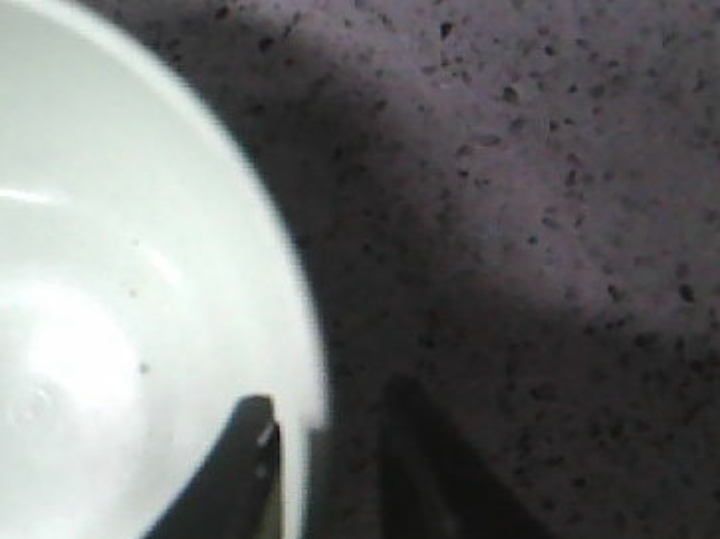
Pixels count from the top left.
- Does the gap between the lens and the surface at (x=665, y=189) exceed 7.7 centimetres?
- yes
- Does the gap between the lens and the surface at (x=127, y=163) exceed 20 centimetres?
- no
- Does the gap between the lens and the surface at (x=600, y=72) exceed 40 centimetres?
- no
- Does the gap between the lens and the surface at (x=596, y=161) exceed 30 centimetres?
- no
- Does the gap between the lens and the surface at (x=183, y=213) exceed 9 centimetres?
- yes
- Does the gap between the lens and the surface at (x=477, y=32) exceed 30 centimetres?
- no
